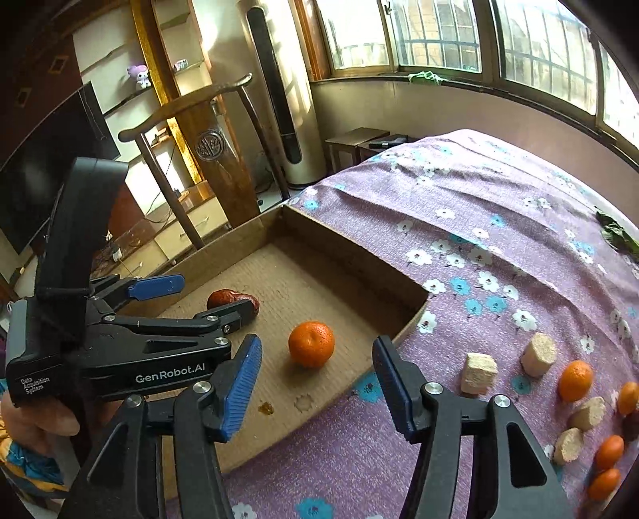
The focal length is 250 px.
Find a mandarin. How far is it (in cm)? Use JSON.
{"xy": [311, 343], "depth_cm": 16.8}
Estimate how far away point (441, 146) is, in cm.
40.8
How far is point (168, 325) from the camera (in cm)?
11.1
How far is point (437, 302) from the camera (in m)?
0.203
